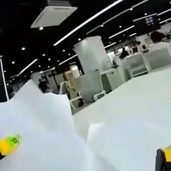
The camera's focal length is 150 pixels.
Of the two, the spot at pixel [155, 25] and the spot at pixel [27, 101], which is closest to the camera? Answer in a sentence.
Between the spot at pixel [155, 25] and the spot at pixel [27, 101], the one closer to the camera is the spot at pixel [27, 101].
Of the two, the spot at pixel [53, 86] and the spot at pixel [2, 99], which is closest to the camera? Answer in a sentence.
Between the spot at pixel [53, 86] and the spot at pixel [2, 99], the one closer to the camera is the spot at pixel [2, 99].
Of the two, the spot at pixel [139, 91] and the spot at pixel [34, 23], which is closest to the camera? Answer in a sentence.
Between the spot at pixel [139, 91] and the spot at pixel [34, 23], the one closer to the camera is the spot at pixel [139, 91].
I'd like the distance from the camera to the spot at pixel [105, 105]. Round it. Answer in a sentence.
Measured from the camera, the spot at pixel [105, 105] is 0.68 m away.
